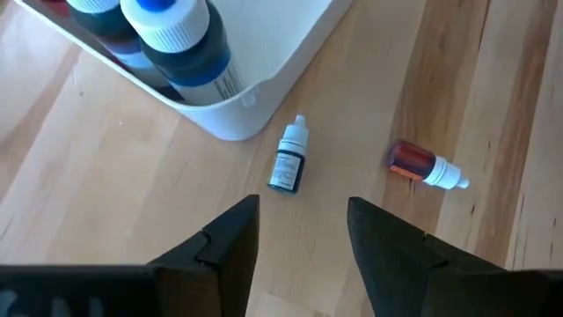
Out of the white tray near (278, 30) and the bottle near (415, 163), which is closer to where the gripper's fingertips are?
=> The bottle.
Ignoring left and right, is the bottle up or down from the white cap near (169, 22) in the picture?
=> Down.
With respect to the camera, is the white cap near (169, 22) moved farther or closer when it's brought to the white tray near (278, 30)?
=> Farther.
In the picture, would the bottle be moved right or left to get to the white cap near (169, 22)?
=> Left.
